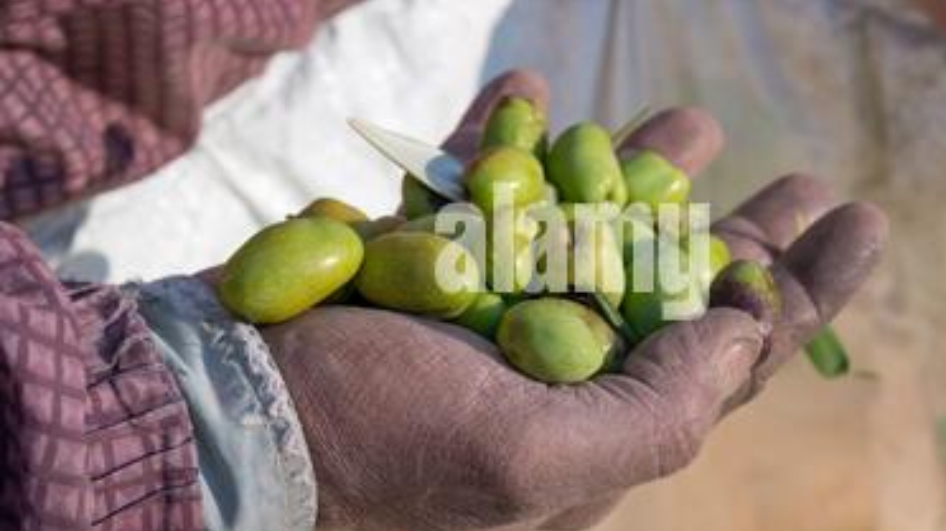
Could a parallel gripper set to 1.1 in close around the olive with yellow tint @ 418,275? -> Yes.
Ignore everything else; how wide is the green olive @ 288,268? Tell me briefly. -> About 0.6 in, judging by the image.
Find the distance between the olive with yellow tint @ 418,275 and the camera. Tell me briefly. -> 16.1 in, roughly.
